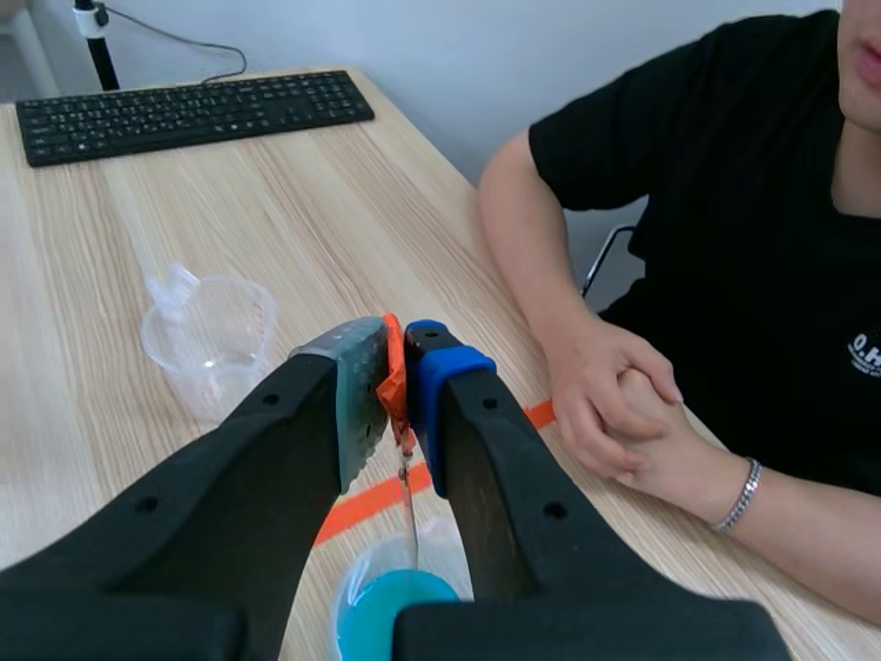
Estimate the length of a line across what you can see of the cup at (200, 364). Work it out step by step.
True size: about 10.9 cm
Edge pixels: (193, 413), (215, 275)
Size in pixels = sqrt((215 - 193)^2 + (413 - 275)^2) = 140 px
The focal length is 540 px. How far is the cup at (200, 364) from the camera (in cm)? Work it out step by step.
Distance = focal length * true size / size in pixels = 540 * 10.9 / 140 = 42.0 cm
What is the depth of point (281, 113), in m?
0.713
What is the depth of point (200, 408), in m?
0.416
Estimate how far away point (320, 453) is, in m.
0.095
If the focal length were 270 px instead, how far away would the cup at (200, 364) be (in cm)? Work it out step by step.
Distance = focal length * true size / size in pixels = 270 * 10.9 / 140 = 21.0 cm
